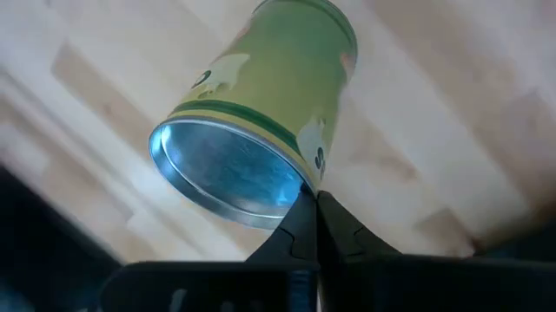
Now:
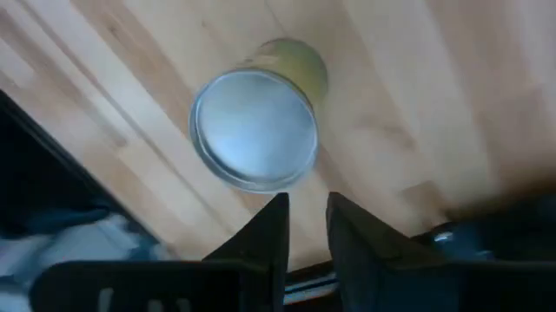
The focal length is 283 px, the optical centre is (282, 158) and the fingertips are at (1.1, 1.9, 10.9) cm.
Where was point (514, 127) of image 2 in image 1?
[517, 136]
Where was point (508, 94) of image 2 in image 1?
[498, 104]
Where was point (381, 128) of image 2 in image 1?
[378, 162]
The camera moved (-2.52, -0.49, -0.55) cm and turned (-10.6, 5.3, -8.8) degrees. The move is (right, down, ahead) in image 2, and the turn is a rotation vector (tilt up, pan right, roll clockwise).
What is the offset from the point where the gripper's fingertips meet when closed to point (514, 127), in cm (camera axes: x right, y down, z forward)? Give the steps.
Same point in image 1: (517, 136)
Lens distortion: small
Without the rotation = (517, 136) rotated by (10.6, -5.3, 8.8) degrees = (484, 119)
Parallax in x = 484 − 514 = -30 px
Pixels from centre = 484 − 282 = 202 px
Depth = (focal length × move right − pixels from centre × move ahead) / parallax = (283 × (-2.52) − 202 × (-0.55)) / (-30) = (-713.16 − (-111.1)) / (-30) = -602.06 / (-30) = 20.1 cm
Right of the camera ≈ 16.7 cm
Down from the camera ≈ -2.2 cm
From the fingertips = (right, down, depth) − fingertips = (16.7, -2.2, 20.1) − (1.1, 1.9, 10.9) = (15.6, -4.1, 9.2) cm
Between the fingers? no
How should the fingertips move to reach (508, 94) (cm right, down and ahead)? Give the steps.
Same point in image 1: (498, 104)
Lens distortion: small
Without the rotation = (498, 104) rotated by (10.6, -5.3, 8.8) degrees = (476, 85)
Parallax in x = 476 − 508 = -32 px
Pixels from centre = 476 − 282 = 194 px
Depth = (focal length × move right − pixels from centre × move ahead) / parallax = (283 × (-2.52) − 194 × (-0.55)) / (-32) = (-713.16 − (-106.7)) / (-32) = -606.46 / (-32) = 19.0 cm
Right of the camera ≈ 15.4 cm
Down from the camera ≈ -4.4 cm
From the fingertips = (right, down, depth) − fingertips = (15.4, -4.4, 19.0) − (1.1, 1.9, 10.9) = (14.3, -6.3, 8.1) cm
Between the fingers? no
